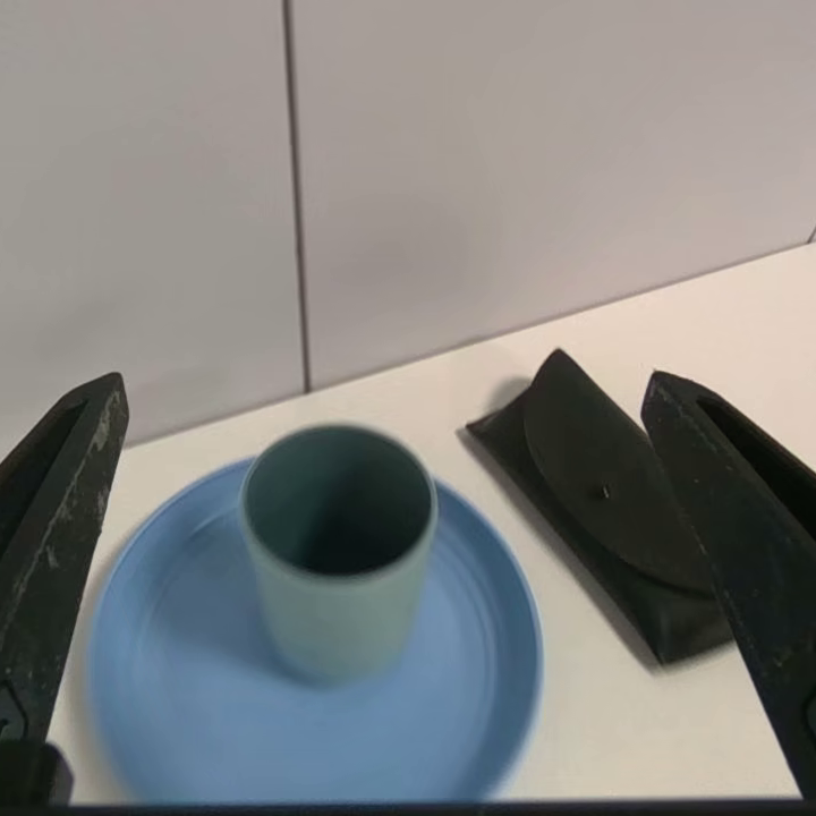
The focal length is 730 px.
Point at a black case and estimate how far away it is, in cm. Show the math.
Location: (562, 440)
Opposite edges: (523, 392), (728, 640)
Apparent size = √((728 - 523)² + (640 - 392)²) = 322 px
Actual size ≈ 15.7 cm
Depth = focal length · actual size / apparent size = 730 · 15.7 / 322 = 35.6 cm
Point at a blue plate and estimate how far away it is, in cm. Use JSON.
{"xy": [220, 732], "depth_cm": 32.0}
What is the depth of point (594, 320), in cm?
49.6
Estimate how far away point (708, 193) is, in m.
0.464
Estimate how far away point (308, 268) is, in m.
0.390
